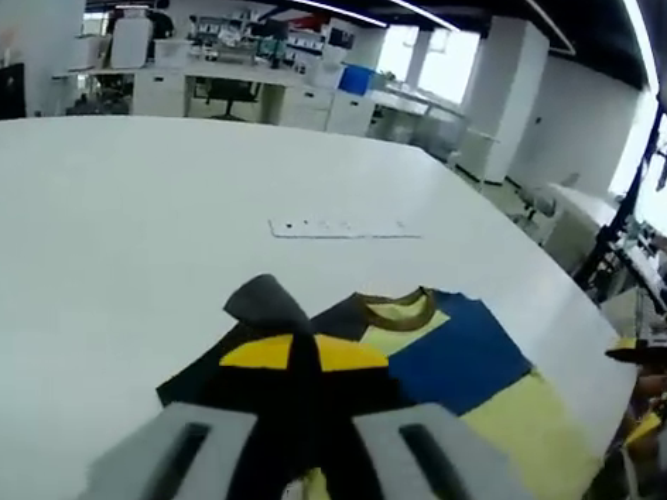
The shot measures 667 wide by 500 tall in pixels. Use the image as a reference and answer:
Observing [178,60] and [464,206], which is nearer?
[464,206]

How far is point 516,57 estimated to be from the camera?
120.21 inches

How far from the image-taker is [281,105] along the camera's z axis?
84.83 inches

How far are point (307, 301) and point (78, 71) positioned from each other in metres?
2.415

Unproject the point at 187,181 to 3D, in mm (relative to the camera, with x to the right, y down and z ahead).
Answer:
(-279, -127, 512)

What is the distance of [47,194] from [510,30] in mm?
5219

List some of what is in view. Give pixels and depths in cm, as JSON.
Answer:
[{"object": "white table", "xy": [74, 247], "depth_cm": 29.6}, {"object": "brown collar", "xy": [397, 305], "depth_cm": 39.6}, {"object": "thin white strip", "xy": [344, 228], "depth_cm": 53.0}]

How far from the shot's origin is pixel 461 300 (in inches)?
17.52

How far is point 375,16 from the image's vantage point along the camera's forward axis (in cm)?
531.1

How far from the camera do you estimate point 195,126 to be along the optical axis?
760 mm

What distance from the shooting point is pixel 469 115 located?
4067mm

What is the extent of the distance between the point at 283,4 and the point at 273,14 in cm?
33.2

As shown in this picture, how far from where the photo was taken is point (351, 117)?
2.388 meters

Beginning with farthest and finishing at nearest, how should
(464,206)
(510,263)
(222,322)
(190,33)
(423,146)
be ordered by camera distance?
(190,33)
(423,146)
(464,206)
(510,263)
(222,322)

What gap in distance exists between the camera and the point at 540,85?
12.007 feet

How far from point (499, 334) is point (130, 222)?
0.584m

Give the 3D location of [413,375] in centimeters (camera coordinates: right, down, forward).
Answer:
(9.3, 14.4, 31.3)

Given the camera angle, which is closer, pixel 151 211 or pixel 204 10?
pixel 151 211
